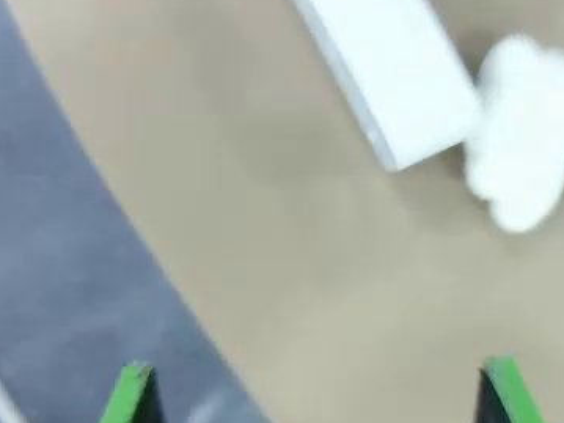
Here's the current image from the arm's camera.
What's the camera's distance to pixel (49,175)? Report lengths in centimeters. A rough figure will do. 125 centimeters.
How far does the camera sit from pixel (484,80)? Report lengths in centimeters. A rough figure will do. 28 centimeters.
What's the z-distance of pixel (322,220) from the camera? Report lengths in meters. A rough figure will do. 0.33 meters.
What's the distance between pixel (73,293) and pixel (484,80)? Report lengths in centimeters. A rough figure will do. 118 centimeters.
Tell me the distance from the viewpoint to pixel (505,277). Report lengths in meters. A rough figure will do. 0.33 meters.
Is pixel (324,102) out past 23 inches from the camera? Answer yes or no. No.
